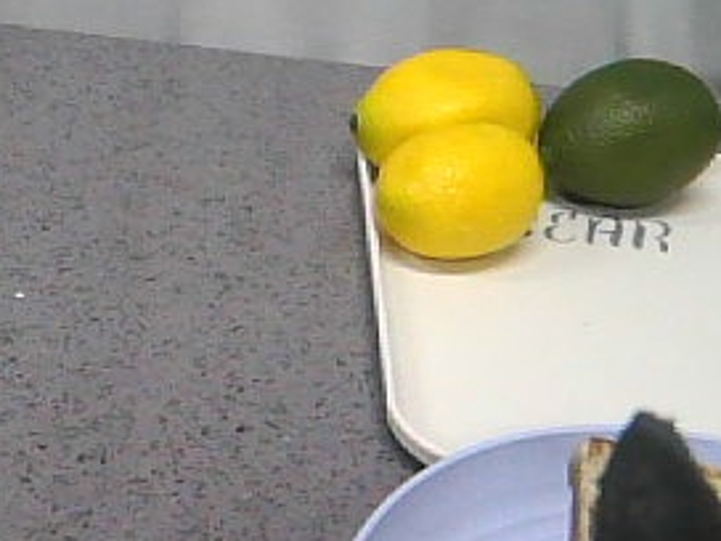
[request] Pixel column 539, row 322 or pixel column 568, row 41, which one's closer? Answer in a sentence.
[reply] It's pixel column 539, row 322.
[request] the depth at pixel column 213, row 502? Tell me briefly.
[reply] 0.408 meters.
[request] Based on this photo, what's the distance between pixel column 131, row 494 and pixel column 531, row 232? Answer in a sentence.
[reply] That's roughly 0.257 meters.
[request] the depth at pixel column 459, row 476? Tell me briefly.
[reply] Roughly 0.396 meters from the viewpoint.
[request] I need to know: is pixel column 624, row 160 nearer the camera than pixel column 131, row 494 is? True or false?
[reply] false
